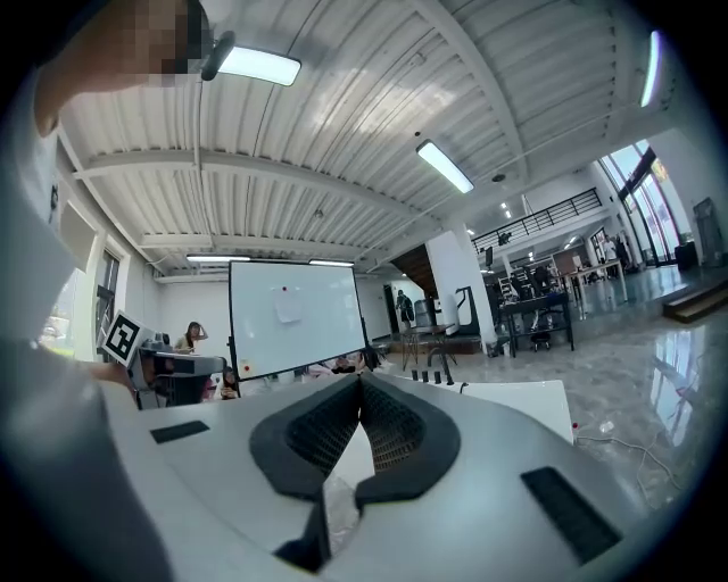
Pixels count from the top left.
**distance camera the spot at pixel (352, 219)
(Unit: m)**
3.072 m

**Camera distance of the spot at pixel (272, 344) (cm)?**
119.8 cm

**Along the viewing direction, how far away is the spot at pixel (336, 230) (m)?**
3.330 m

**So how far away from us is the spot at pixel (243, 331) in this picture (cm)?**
109.6 cm

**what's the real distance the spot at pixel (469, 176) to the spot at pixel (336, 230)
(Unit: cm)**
255.0 cm

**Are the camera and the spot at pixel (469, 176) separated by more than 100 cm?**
yes

